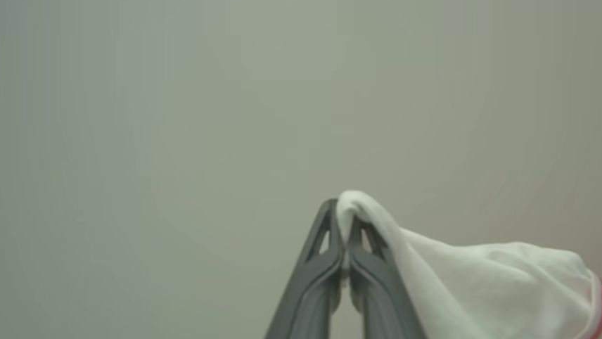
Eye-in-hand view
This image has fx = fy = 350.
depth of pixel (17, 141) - 14 in
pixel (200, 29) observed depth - 13 in
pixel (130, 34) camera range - 13 in
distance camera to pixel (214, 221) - 13 in
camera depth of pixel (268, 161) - 13 in
